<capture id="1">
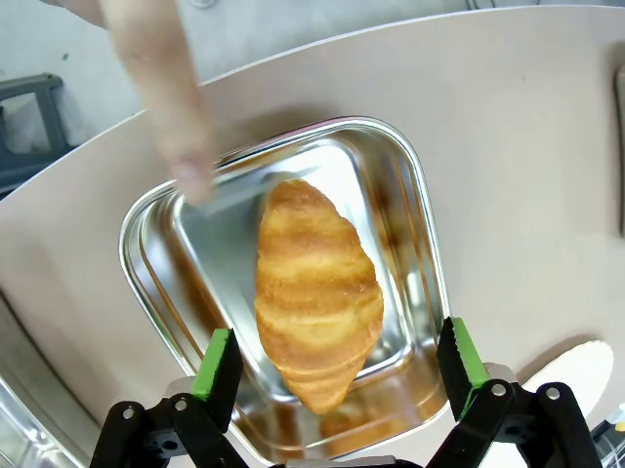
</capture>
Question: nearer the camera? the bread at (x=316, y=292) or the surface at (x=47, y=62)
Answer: The bread at (x=316, y=292)

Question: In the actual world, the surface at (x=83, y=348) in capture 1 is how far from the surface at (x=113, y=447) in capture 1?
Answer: ~163 mm

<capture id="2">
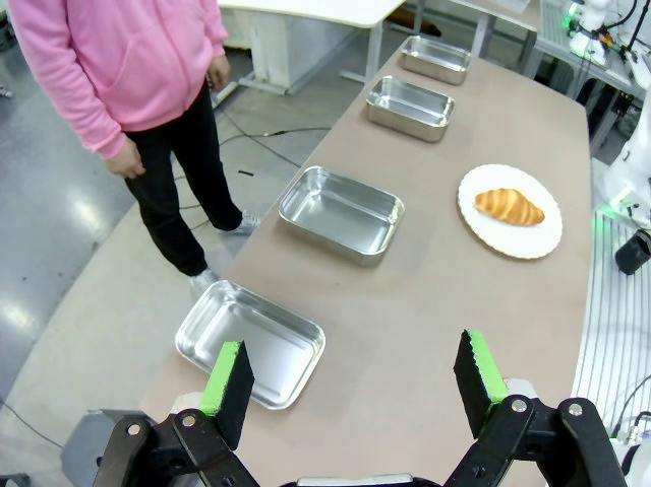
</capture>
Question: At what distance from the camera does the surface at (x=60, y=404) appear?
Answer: ~1262 mm

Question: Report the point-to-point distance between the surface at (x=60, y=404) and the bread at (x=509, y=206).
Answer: ~1846 mm

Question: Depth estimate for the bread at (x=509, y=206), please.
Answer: ~608 mm

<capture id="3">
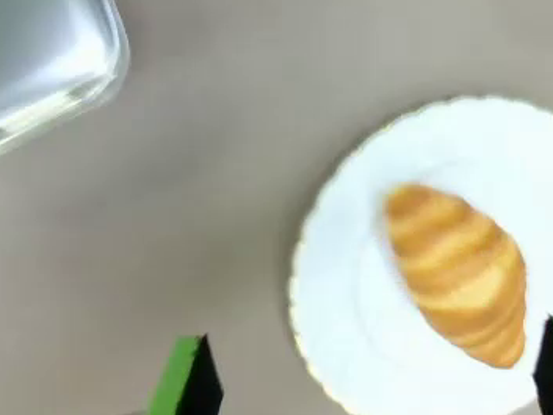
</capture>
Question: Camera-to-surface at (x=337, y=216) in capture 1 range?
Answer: ~154 mm

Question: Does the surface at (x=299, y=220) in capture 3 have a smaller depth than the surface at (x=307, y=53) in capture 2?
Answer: Yes

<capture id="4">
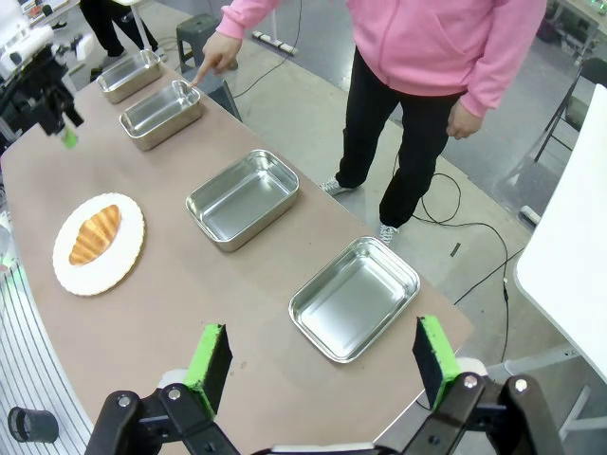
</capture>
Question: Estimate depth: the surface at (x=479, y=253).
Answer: ~1560 mm

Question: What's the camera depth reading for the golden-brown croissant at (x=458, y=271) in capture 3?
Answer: ~292 mm

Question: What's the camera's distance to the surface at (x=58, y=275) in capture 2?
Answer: ~1588 mm

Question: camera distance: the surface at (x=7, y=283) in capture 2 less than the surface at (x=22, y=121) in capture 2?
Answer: Yes

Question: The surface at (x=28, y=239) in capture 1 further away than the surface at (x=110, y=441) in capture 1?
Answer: Yes

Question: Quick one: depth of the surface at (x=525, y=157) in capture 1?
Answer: ~199 mm

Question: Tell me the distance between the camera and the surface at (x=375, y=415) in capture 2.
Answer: ~469 mm

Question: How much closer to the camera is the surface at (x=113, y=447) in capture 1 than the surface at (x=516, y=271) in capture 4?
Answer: 495 mm

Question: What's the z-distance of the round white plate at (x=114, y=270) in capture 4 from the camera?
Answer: ~564 mm

